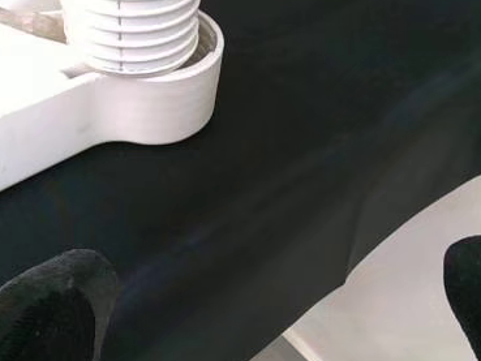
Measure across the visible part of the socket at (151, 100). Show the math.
Real size ≈ 6.3 cm
Edges: (95, 134), (222, 59)
Apparent size = √((222 − 95)² + (134 − 59)²) = 147 px
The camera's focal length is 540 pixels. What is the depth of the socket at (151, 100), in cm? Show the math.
Depth = focal length × real size / apparent size = 540 × 6.3 / 147 = 23.1 cm
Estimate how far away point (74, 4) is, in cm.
19.4
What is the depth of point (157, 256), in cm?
20.2
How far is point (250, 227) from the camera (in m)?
0.229
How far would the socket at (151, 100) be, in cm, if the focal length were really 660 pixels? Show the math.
Depth = focal length × real size / apparent size = 660 × 6.3 / 147 = 28.3 cm
